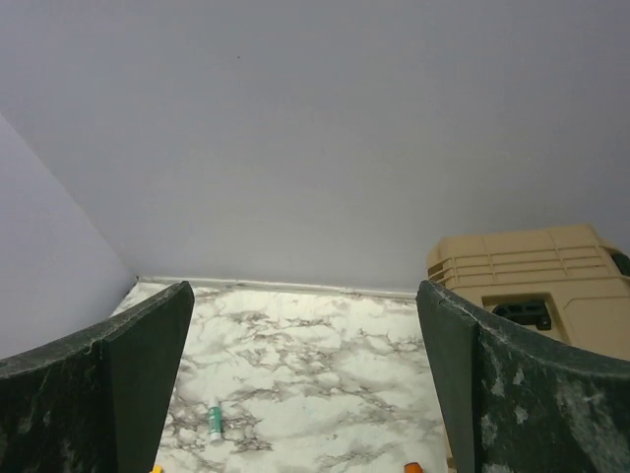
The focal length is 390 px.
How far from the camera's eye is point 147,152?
0.769 metres

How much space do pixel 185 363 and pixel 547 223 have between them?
0.730 m

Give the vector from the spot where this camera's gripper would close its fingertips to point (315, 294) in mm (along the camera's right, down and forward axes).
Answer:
(0, 103, 713)

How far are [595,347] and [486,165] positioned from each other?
29.5cm

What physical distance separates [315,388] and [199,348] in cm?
28.5

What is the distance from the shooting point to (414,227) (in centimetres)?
70.2

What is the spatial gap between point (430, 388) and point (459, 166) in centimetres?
36.5

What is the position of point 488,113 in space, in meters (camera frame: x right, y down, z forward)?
(0.239, -0.175, 0.536)

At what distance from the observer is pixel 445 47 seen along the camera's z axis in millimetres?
498

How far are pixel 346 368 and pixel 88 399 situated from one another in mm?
660

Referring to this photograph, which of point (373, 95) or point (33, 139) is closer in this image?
point (373, 95)

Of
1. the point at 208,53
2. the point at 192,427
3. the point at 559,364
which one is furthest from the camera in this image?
the point at 192,427

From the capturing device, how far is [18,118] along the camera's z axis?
2.661 ft

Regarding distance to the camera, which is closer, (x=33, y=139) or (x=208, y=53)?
(x=208, y=53)

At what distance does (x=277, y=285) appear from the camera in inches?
35.87

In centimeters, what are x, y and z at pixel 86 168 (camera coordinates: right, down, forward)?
(-51.9, -15.9, 85.5)

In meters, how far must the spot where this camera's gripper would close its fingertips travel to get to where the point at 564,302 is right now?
0.424

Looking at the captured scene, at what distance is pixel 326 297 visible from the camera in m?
0.846

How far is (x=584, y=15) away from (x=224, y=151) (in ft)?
1.833

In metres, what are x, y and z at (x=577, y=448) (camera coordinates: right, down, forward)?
(0.041, 0.033, 0.061)

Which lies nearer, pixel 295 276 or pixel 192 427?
pixel 192 427

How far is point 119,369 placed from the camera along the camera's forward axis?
0.095 metres

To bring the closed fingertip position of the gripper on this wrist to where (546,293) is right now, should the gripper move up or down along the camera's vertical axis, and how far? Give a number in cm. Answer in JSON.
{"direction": "down", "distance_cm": 4.6}

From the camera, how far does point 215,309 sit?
0.900 m

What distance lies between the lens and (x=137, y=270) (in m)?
1.080

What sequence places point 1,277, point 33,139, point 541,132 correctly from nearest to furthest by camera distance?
point 541,132 → point 1,277 → point 33,139

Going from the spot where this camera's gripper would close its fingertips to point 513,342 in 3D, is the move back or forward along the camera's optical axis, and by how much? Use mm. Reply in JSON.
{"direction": "back", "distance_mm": 66}
